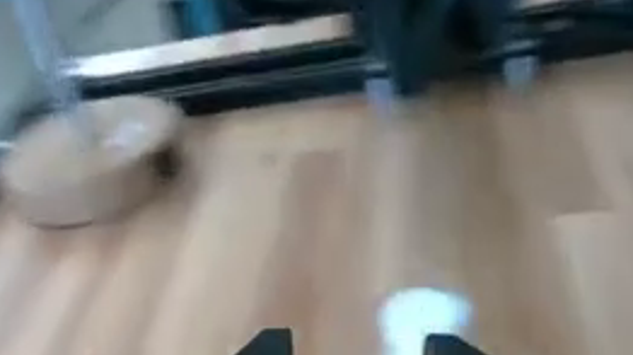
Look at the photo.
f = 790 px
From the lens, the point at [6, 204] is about 59.6 cm away.
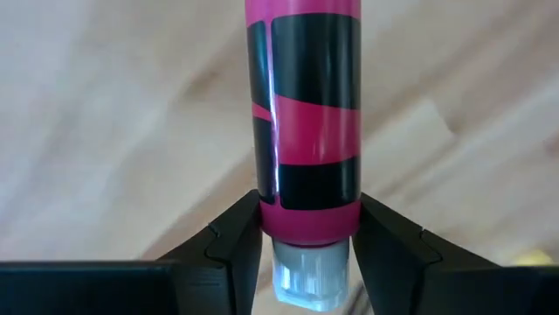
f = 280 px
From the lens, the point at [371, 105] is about 14.3 cm away.
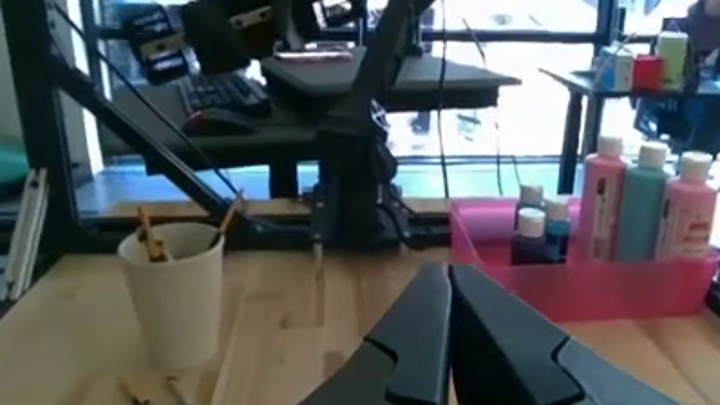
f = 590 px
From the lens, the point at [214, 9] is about 43.5 cm away.
